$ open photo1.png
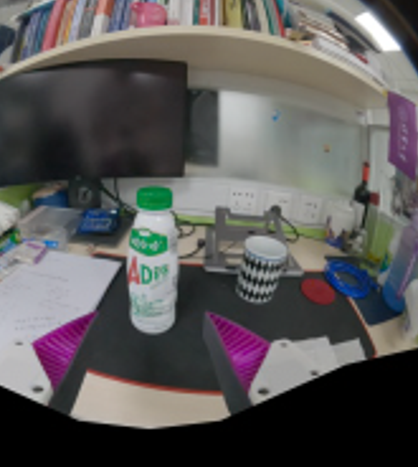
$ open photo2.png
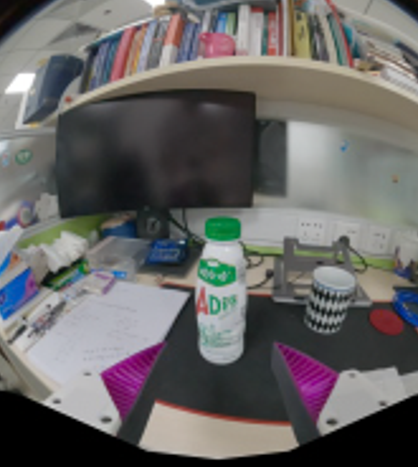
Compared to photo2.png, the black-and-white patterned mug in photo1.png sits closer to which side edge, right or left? Left.
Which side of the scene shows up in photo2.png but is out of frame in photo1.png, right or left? Left.
